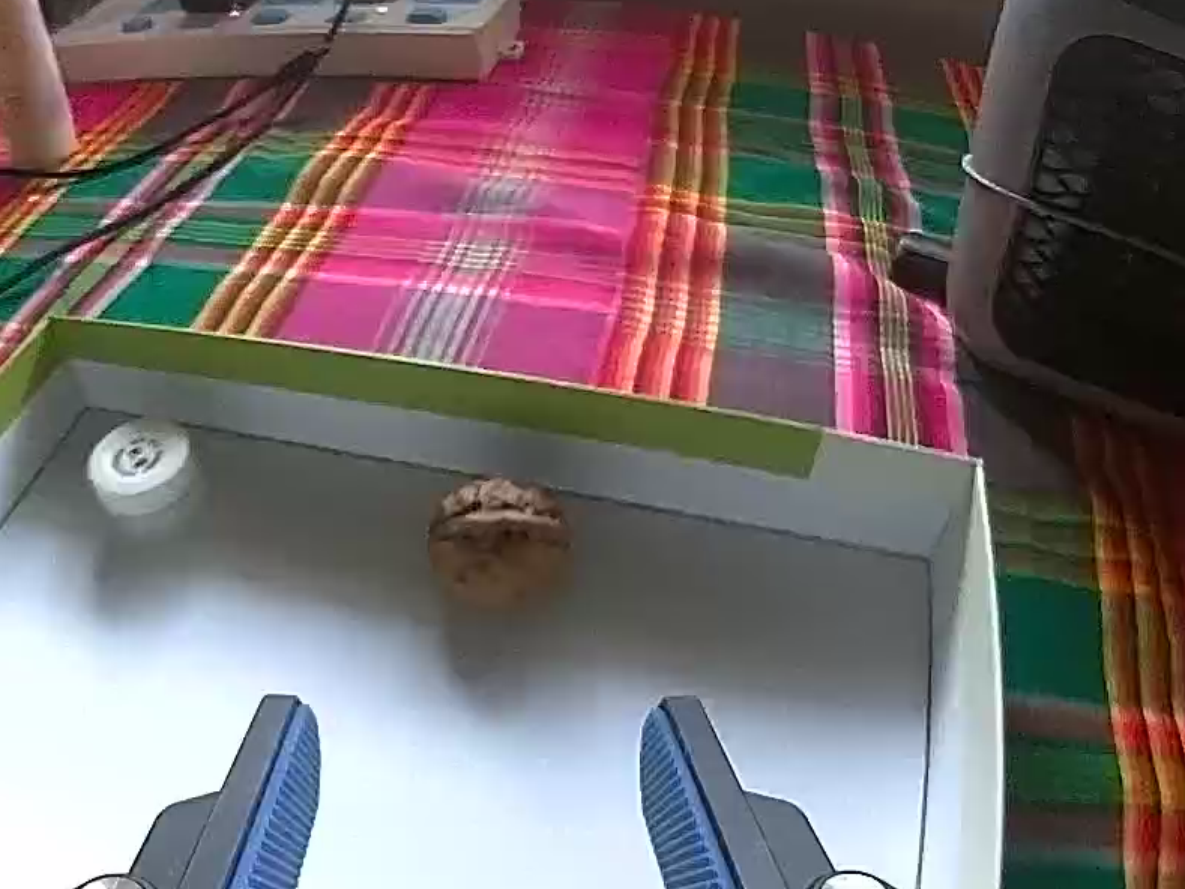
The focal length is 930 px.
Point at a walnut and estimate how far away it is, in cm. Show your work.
Pixel: (497, 542)
Endpoints: (428, 543), (569, 543)
Span in the image = 569 - 428 = 141 px
Actual span ~ 3.0 cm
Distance = focal length * actual span / span in the image = 930 * 3.0 / 141 = 19.8 cm
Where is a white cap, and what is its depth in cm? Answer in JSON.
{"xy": [140, 467], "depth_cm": 21.5}
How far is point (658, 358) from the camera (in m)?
0.258
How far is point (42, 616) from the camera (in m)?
0.210
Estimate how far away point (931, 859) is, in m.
0.152
